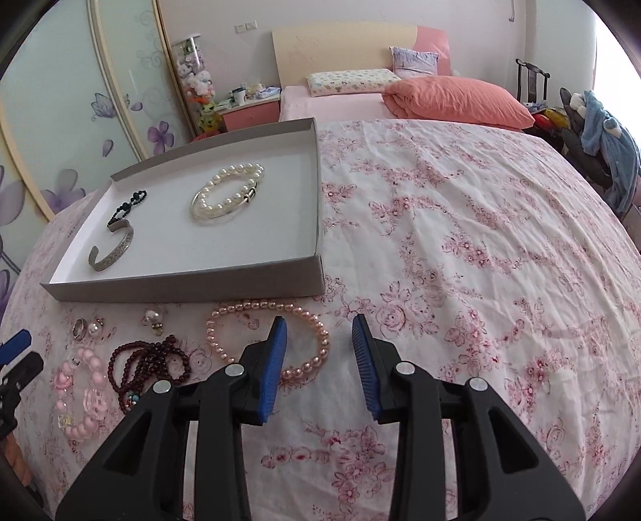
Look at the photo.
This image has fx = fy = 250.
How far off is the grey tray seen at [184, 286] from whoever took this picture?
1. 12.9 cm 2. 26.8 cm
1. 12.9 cm
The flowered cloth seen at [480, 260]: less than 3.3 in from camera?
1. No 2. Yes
1. No
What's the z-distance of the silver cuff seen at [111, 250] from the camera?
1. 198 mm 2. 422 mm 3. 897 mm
1. 198 mm
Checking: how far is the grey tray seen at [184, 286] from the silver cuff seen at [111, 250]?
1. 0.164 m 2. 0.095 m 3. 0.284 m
1. 0.164 m
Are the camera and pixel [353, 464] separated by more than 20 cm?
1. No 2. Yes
1. No
